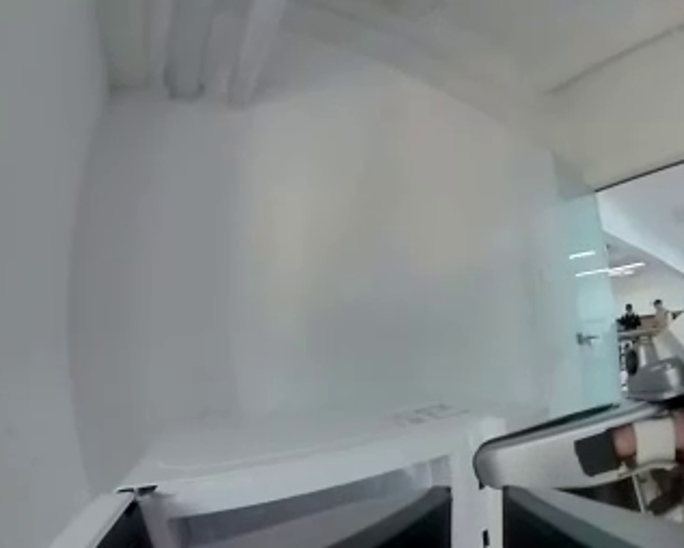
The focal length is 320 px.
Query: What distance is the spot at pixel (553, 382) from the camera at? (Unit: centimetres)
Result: roughly 156 cm
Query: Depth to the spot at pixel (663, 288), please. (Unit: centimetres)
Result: roughly 224 cm
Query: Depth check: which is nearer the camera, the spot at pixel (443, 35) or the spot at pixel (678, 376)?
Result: the spot at pixel (678, 376)
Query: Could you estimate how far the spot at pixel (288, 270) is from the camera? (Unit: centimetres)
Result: roughly 124 cm
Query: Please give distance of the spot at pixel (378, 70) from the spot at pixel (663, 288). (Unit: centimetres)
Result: roughly 331 cm
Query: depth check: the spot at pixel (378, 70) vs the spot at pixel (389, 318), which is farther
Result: the spot at pixel (378, 70)
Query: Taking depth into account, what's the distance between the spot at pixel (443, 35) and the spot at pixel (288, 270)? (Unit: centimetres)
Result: roughly 209 cm
